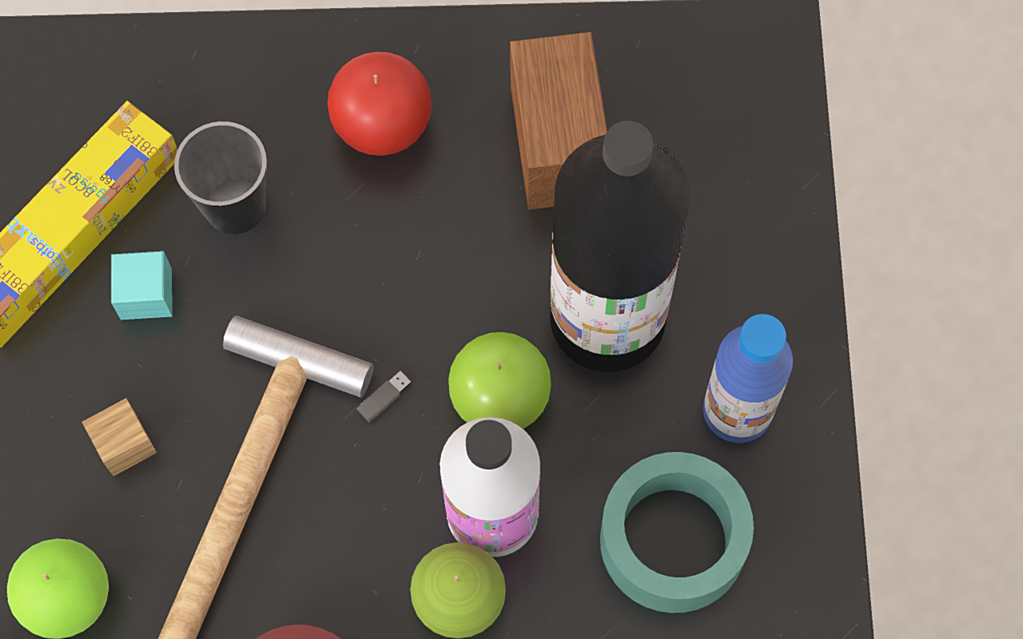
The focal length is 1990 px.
[request] What's the camera depth reading for the bottle near (491, 485)?
[reply] approximately 1.30 meters
[request] What's the depth of the hammer near (256, 453) in this frame?
[reply] approximately 1.44 meters
[request] I'd like the distance from the camera to point (614, 526).
[reply] approximately 1.40 meters
[request] Please compute the straight-line distance between the hammer near (256, 453) and the cup near (224, 175).
[reply] approximately 0.23 meters
